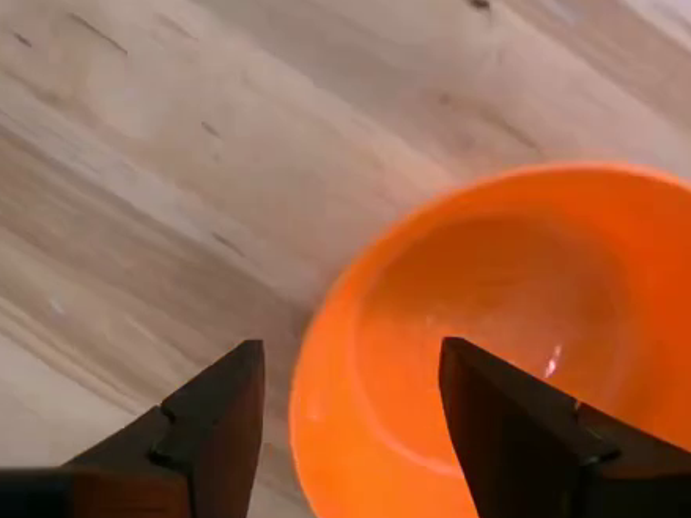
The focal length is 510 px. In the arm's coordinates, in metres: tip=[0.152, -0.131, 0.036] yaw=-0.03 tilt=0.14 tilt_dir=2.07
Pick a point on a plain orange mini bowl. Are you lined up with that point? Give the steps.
Plain orange mini bowl: pixel (581, 265)
Spot straight below the gripper: (357, 298)
Error right in the picture ≈ 0.067 m
Error up in the picture ≈ 0.010 m
Picture right, in the arm's axes = (cos(yaw), sin(yaw)) = (cos(-0.03), sin(-0.03)) = (1.000, -0.030)
Picture up, in the arm's axes = (-sin(yaw), cos(yaw)) = (0.030, 1.000)
Move = error right × picture right + error up × picture up = 0.067 × (1.000, -0.030) + 0.010 × (0.030, 1.000) = (0.067, 0.008) m
New position = tip + move = (0.152, -0.131) + (0.067, 0.008) = (0.219, -0.123) m
Length of the move = √(0.067² + 0.008²) = 0.067 m
Lined up (within 0.02 m)? 0.067 ≥ 0.02, so no
